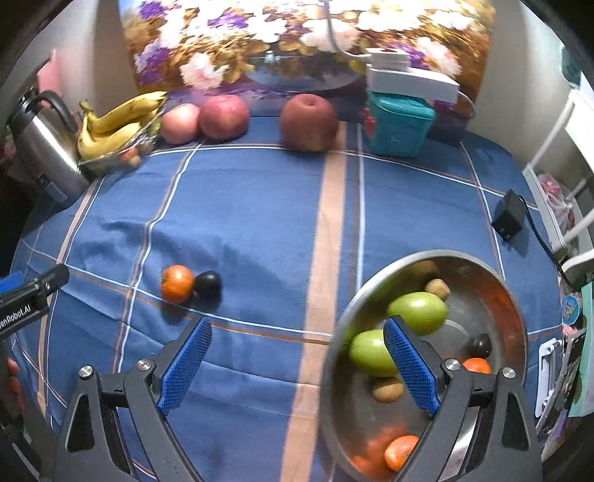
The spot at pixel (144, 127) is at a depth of 26 cm.
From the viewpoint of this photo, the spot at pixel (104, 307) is 20 cm away.
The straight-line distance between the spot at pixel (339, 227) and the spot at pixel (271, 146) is 16 cm.
